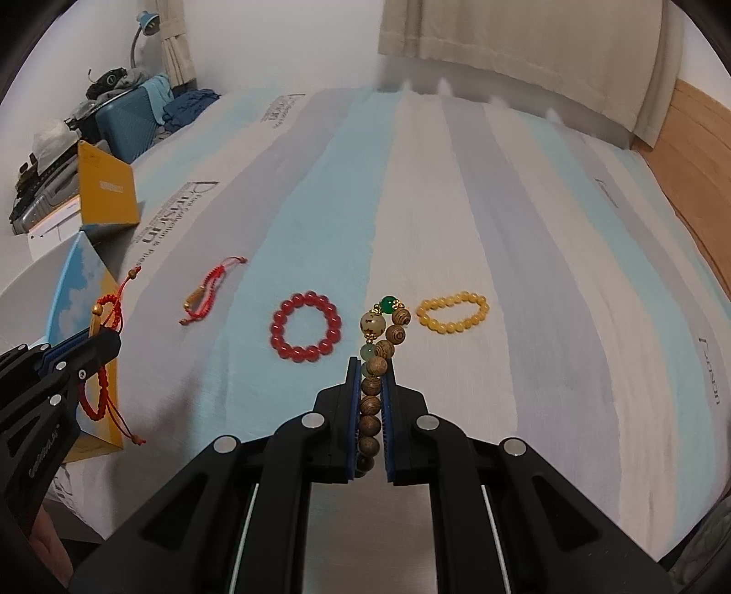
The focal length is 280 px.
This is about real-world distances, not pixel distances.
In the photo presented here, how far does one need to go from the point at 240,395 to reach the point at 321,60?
44.40 inches

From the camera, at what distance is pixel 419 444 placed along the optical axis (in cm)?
7.0

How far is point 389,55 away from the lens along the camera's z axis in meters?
0.748

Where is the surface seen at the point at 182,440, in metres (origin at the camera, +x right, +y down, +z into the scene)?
(-0.172, 0.128, 0.186)

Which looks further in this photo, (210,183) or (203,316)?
(210,183)

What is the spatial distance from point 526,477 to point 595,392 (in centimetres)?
27.7

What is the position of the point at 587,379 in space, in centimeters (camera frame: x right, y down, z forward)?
(23.6, 9.0, 23.5)

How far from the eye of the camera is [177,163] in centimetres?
54.2

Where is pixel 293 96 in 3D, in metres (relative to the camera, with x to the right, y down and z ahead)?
(-0.280, -0.703, 0.770)

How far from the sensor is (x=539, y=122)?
0.767 meters

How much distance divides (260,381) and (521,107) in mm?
1248

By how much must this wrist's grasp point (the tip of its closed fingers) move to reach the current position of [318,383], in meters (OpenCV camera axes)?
(-0.049, 0.038, 0.104)

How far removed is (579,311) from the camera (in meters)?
0.293

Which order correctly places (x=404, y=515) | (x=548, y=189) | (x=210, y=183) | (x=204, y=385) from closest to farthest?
(x=404, y=515), (x=204, y=385), (x=210, y=183), (x=548, y=189)

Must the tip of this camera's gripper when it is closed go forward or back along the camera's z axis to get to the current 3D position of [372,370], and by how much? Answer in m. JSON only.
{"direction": "back", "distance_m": 0.025}

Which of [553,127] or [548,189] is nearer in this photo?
[548,189]

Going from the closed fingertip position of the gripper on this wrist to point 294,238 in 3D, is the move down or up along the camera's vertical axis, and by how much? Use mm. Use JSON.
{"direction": "up", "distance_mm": 114}

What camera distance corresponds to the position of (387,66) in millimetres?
787

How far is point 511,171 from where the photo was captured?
21.01 inches

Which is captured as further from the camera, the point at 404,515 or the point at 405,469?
the point at 404,515

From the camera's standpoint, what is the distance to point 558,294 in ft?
1.018

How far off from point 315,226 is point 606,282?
0.454m

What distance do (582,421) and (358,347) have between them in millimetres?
245

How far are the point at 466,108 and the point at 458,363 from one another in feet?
2.973

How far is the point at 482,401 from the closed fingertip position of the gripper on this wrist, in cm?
14.7

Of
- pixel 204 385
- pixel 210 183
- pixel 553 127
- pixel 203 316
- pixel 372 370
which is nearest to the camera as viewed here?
pixel 372 370

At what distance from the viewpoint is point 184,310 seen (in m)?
0.270
